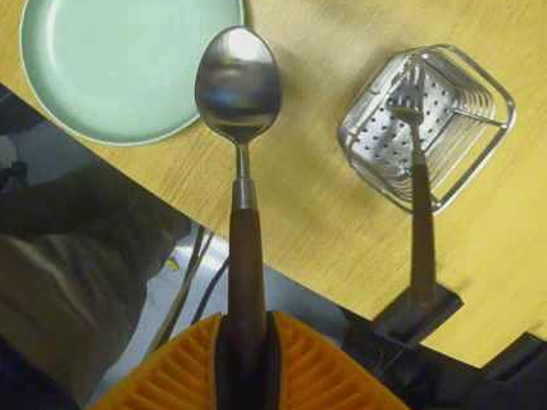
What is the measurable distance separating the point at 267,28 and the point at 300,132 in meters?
0.102

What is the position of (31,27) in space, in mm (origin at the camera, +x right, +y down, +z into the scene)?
(-215, -174, 295)

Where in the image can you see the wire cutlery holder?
[433,119]

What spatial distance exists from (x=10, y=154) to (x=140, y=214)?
2.730ft

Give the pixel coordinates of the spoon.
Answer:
(240, 99)

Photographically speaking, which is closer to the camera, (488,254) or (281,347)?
(281,347)

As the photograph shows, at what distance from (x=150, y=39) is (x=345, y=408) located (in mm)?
330

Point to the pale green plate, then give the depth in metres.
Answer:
[121, 28], 0.310 metres

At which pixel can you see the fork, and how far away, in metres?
(419, 190), 0.250 metres

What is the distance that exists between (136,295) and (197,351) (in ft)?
1.394

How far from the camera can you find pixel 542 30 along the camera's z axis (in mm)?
281

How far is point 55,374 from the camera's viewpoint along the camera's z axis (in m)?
0.288

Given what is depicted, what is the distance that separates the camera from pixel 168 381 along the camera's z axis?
0.101m

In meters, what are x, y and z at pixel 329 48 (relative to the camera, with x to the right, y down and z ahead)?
(0.046, -0.142, 0.311)

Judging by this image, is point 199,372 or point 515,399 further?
point 515,399

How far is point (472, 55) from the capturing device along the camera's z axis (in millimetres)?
299

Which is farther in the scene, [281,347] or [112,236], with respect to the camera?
[112,236]

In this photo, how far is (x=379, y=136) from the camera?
0.323 metres

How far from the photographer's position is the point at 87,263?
0.431m

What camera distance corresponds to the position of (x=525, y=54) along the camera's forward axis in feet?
0.960

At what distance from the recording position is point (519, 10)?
278mm
